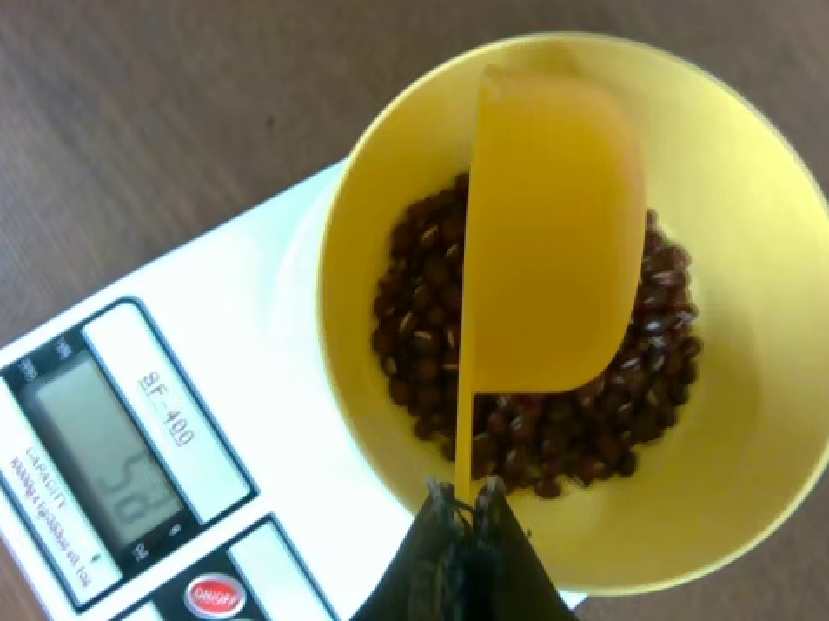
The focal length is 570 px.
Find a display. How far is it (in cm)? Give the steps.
Position in the image: (120, 484)
Opposite edges: (54, 376), (149, 530)
Size in the image = √((149 - 54)² + (530 - 376)²) = 181 px
Actual size ≈ 5.0 cm
Depth = focal length · actual size / size in the image = 570 · 5.0 / 181 = 15.7 cm
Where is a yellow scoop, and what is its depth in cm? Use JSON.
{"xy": [557, 166], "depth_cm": 10.9}
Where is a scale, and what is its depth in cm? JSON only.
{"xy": [186, 500], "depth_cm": 15.4}
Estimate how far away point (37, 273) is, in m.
0.18
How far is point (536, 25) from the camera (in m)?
0.23
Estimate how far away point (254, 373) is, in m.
0.16
